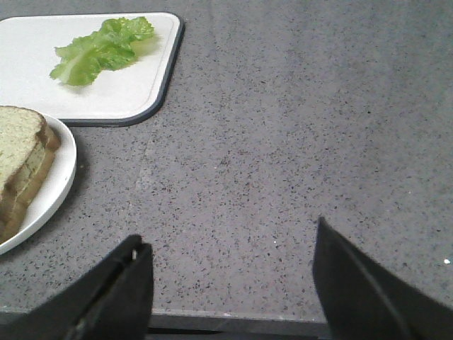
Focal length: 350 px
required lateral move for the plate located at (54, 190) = left
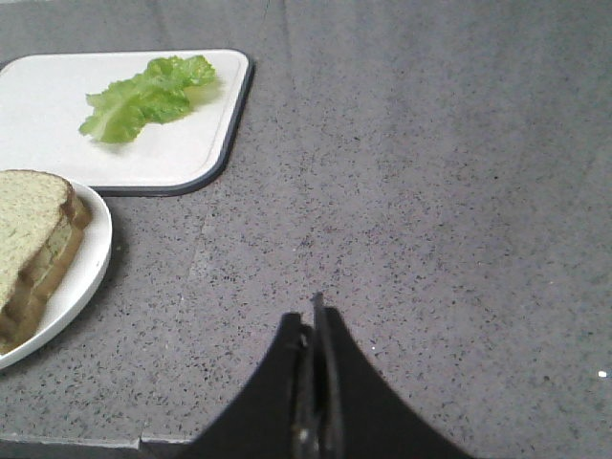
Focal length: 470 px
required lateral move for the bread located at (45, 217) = left
